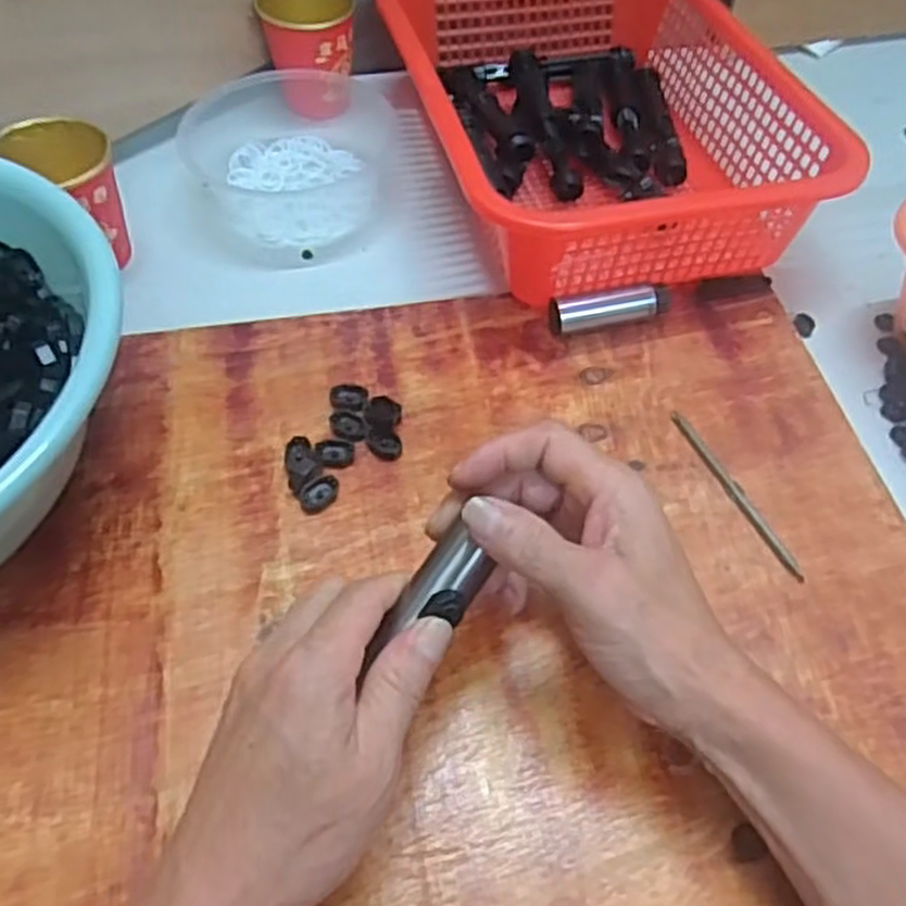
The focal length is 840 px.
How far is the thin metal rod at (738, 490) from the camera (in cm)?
46.6
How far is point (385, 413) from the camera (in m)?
0.473
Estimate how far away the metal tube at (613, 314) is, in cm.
52.7
